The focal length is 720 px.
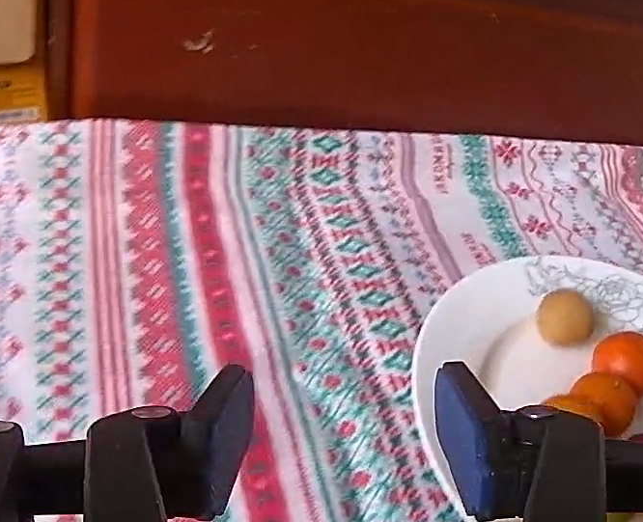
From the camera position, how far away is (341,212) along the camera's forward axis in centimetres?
36.8

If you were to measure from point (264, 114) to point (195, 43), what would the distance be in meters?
0.057

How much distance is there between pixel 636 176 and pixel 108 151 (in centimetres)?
34.3

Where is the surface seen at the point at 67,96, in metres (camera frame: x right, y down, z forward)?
(-0.135, -0.085, 0.357)

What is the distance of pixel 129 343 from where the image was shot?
0.287m

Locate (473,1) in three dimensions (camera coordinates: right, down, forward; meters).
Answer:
(0.081, -0.139, 0.363)

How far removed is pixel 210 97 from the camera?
0.367 m

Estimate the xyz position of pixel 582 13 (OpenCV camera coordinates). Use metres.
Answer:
(0.153, -0.143, 0.385)

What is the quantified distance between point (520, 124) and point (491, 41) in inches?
2.63

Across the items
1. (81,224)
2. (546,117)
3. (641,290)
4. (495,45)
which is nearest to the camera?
(81,224)

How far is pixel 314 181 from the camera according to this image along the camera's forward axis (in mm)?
386

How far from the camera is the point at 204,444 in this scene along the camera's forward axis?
111mm

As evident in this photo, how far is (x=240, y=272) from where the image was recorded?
328mm

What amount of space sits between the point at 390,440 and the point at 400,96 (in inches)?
8.05

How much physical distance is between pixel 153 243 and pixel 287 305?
0.233ft

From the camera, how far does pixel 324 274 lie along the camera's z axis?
336mm

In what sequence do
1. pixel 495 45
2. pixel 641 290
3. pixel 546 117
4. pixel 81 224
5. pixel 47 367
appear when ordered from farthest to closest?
pixel 546 117, pixel 495 45, pixel 641 290, pixel 81 224, pixel 47 367

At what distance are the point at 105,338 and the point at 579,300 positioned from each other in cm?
20.9

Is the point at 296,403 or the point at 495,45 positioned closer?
the point at 296,403

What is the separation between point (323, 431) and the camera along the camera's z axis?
0.272 meters

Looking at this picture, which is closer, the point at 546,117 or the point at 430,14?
the point at 430,14

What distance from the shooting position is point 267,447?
0.859 feet

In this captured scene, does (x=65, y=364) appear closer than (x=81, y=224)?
Yes
